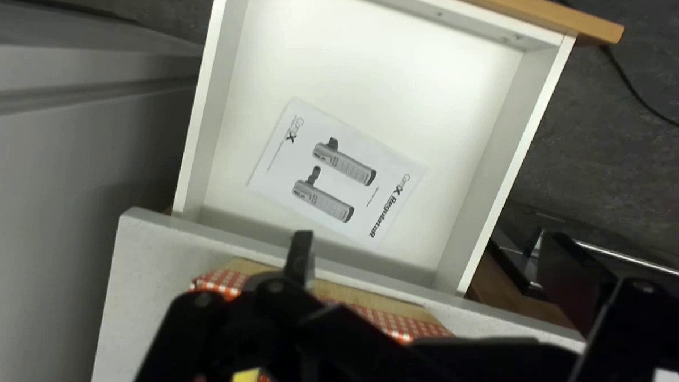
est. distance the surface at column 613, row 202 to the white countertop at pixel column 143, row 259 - 1.479 metres.
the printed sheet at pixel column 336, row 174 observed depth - 0.603 metres.
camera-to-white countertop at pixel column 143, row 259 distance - 0.466 metres.
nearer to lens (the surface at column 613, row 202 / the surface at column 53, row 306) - The surface at column 53, row 306.
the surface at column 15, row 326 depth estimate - 0.453 metres.
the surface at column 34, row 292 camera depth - 0.470 metres.
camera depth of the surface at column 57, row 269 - 0.500 metres.
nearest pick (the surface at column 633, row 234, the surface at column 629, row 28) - The surface at column 629, row 28.
